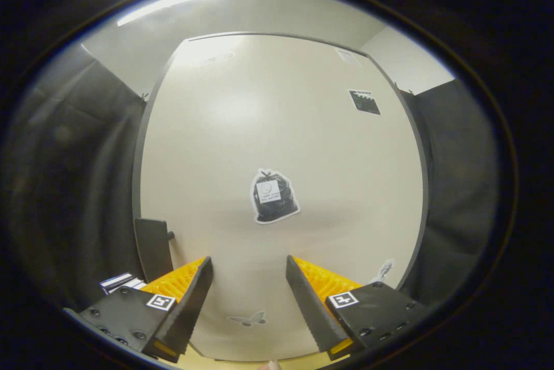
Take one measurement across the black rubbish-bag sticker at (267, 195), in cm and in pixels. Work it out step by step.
Real size: about 4.0 cm
Endpoints: (252, 200), (292, 187)
Size in the image = sqrt((292 - 252)^2 + (200 - 187)^2) = 42 px
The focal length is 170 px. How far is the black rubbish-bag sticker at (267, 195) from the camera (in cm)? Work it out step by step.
Distance from the camera = focal length * real size / size in the image = 170 * 4.0 / 42 = 16.2 cm
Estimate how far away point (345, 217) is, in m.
0.15
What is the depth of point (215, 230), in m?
0.16
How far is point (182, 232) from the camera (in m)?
0.16
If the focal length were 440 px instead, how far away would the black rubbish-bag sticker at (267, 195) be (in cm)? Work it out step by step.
Distance from the camera = focal length * real size / size in the image = 440 * 4.0 / 42 = 41.9 cm
